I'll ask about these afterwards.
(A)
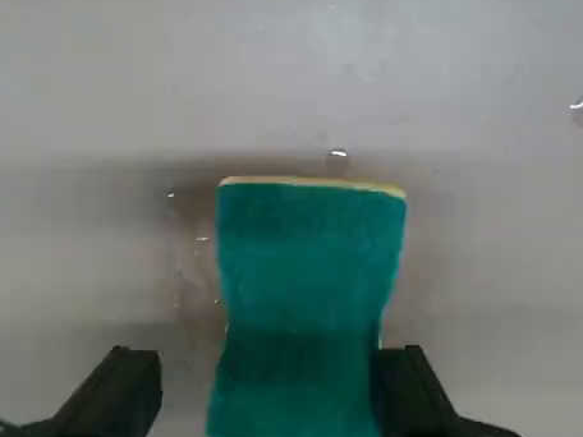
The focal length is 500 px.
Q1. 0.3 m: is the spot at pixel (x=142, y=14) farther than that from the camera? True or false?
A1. False.

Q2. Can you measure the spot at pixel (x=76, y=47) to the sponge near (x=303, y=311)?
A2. Roughly 0.137 m.

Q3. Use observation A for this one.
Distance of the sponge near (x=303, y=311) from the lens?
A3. Roughly 0.177 m.

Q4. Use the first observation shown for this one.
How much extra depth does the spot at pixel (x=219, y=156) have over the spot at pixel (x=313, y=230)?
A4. Roughly 0.032 m.

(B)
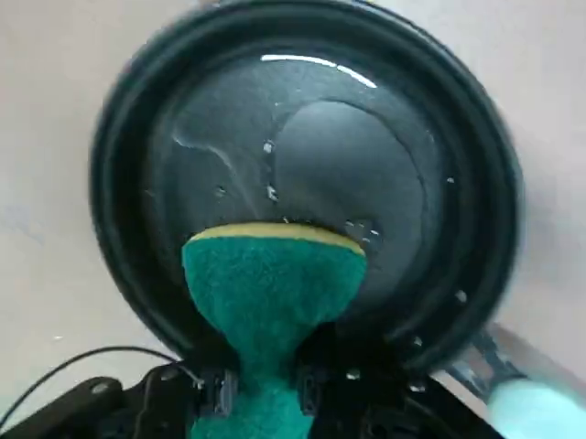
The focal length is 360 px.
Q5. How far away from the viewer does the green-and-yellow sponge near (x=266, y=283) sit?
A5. Roughly 0.123 m.

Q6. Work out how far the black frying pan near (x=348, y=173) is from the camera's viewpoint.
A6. Roughly 0.146 m.

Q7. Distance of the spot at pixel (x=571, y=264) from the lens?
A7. Roughly 0.140 m.

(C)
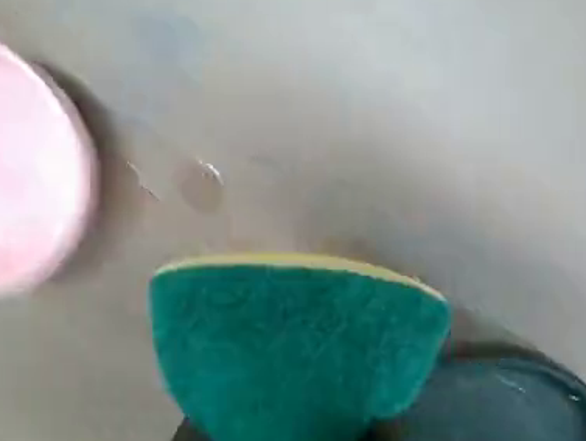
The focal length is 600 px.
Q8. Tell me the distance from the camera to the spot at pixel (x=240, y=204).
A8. Roughly 0.352 m.

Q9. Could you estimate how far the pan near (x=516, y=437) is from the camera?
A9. Roughly 0.352 m.

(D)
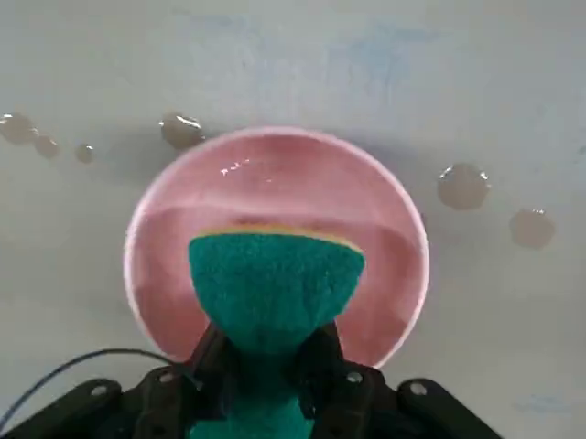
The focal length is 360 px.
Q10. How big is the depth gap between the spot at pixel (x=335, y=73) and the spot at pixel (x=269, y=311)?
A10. Roughly 0.064 m.

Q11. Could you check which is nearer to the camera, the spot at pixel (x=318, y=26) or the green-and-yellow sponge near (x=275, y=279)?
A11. The green-and-yellow sponge near (x=275, y=279).

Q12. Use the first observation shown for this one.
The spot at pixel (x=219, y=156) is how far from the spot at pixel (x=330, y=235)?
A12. Roughly 0.062 m.

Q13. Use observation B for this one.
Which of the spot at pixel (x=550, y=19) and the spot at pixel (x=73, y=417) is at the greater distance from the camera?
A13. The spot at pixel (x=550, y=19).

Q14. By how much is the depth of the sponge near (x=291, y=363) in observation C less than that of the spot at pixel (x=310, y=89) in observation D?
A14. 0.067 m.

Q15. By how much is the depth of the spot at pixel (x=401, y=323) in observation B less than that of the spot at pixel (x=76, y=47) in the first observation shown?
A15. 0.038 m.

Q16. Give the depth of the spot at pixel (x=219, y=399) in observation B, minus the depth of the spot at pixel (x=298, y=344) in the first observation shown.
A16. -0.071 m.

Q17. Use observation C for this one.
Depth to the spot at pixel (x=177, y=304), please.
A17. Roughly 0.122 m.

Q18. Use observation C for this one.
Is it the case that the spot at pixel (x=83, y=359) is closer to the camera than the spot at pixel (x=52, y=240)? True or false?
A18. False.

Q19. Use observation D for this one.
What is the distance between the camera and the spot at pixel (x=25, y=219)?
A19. Roughly 0.207 m.

